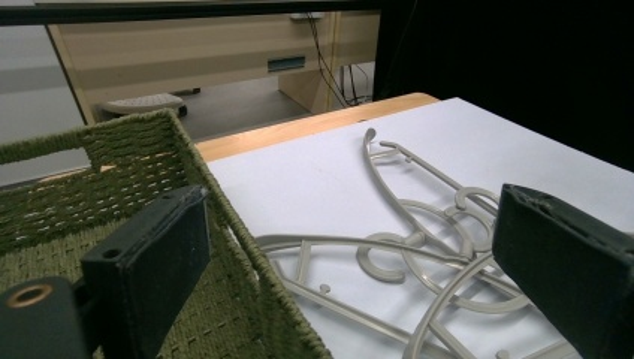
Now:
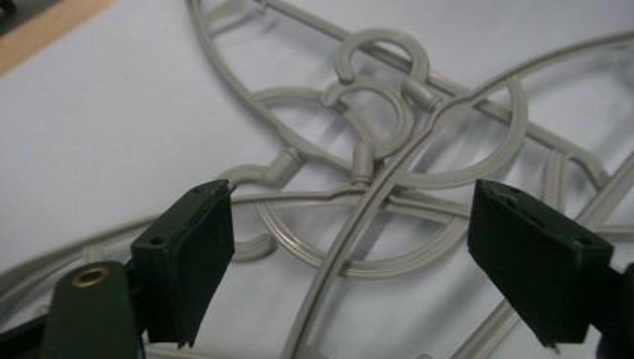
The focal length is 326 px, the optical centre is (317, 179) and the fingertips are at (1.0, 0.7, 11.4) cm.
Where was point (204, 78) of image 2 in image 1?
[367, 184]
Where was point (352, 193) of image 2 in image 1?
[460, 262]
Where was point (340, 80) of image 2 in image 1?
[456, 206]
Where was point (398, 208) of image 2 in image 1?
[488, 280]
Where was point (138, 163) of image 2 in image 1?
[325, 214]
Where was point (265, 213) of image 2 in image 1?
[407, 256]
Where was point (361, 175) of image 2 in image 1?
[465, 255]
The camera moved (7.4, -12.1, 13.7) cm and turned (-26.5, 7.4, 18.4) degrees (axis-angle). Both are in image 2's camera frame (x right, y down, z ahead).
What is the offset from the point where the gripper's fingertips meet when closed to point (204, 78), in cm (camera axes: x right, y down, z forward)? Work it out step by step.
In image 1: (367, 184)
Lens distortion: small
With the camera's turn undone = (367, 184) rotated by (26.5, -7.4, -18.4) degrees = (301, 15)
Disparity in x = 301 - 204 = 97 px
Pixels from centre = 301 - 317 = -16 px
Depth = (focal length · move right - pixels from centre · move ahead) / disparity = (326 · 7.4 - (-16) · 13.7) / 97 = (2412.4 - (-219.2)) / 97 = 2631.6 / 97 = 27.1 cm
Right of the camera = (x - centre x) · depth / focal length = (204 - 317) · 27.1 / 326 = -9.4 cm
Down from the camera = (y - centre y) · depth / focal length = (78 - 179) · 27.1 / 326 = -8.4 cm
From the fingertips = (right, down, depth) - fingertips = (-9.4, -8.4, 27.1) - (1.0, 0.7, 11.4) = (-10.4, -9.1, 15.7) cm
Between the fingers? no
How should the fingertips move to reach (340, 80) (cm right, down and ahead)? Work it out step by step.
In image 1: (456, 206)
Lens distortion: small
With the camera's turn undone = (456, 206) rotated by (26.5, -7.4, -18.4) degrees = (396, 11)
Disparity in y = 11 - 80 = -69 px
Pixels from centre = 11 - 179 = -168 px
Depth = (focal length · move down - pixels from centre · move ahead) / disparity = (326 · (-12.1) - (-168) · 13.7) / (-69) = (-3944.6 - (-2301.6)) / (-69) = -1643 / (-69) = 23.8 cm
Right of the camera = (x - centre x) · depth / focal length = (340 - 317) · 23.8 / 326 = 1.7 cm
Down from the camera = (y - centre y) · depth / focal length = (80 - 179) · 23.8 / 326 = -7.2 cm
From the fingertips = (right, down, depth) - fingertips = (1.7, -7.2, 23.8) - (1.0, 0.7, 11.4) = (0.7, -7.9, 12.4) cm
Between the fingers? no
